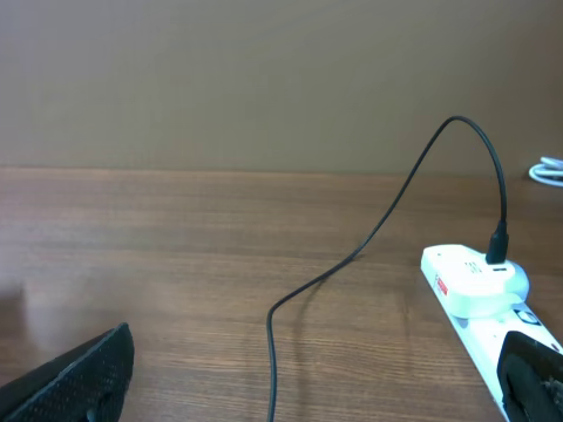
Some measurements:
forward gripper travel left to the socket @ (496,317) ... 16 centimetres
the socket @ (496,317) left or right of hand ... right
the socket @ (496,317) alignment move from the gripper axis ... 14 centimetres to the right and 13 centimetres down
